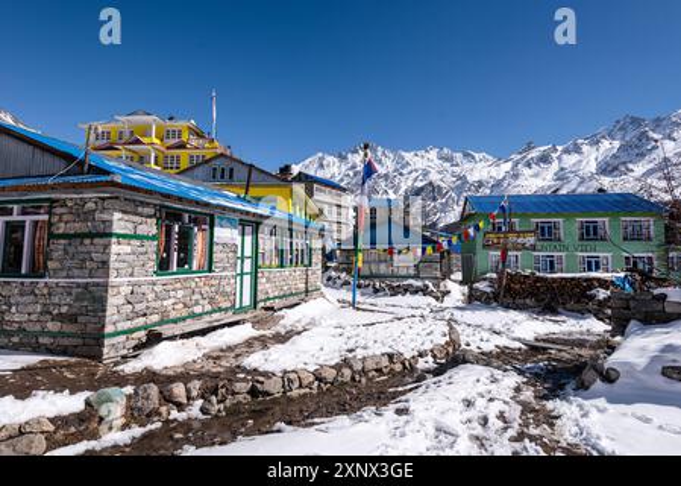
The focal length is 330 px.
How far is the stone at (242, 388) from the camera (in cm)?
563.3
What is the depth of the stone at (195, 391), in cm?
534.6
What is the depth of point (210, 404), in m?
5.12
